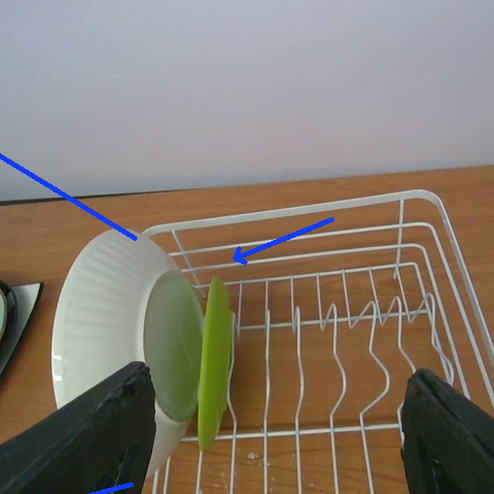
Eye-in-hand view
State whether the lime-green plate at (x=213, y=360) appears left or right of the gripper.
left
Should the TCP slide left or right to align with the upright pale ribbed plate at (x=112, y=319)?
left
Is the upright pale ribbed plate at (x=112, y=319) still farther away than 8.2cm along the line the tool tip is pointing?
Yes.
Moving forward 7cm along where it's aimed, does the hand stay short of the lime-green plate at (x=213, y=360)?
Yes.
